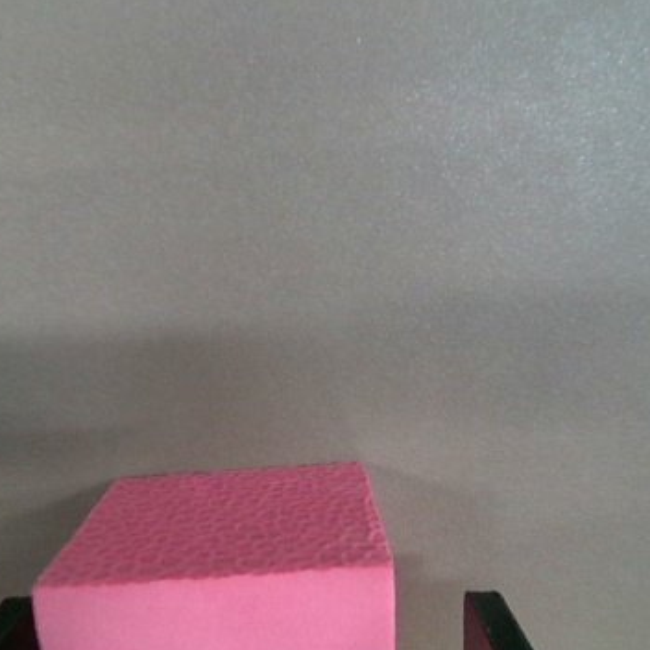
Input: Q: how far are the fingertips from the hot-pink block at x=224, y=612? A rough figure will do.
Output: 0.05 meters
